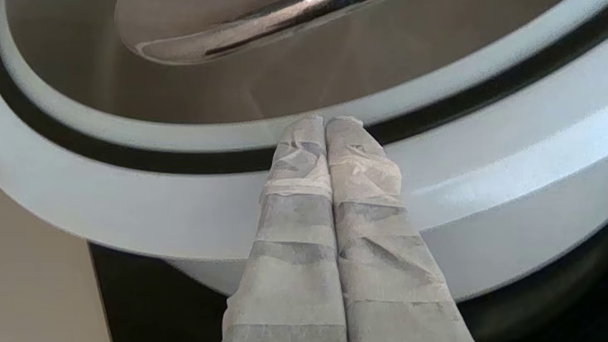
**Question:** Can you tell if the spot at pixel (146, 336) is more than 200 millimeters away from the camera? (yes/no)
**Answer:** Yes.

**Question:** How far off is the spot at pixel (17, 336) from the spot at pixel (86, 334)?
**Answer:** Roughly 47 millimeters.

**Question:** The spot at pixel (17, 336): how much farther than the spot at pixel (544, 284)?
**Answer:** Around 70 millimeters deeper.

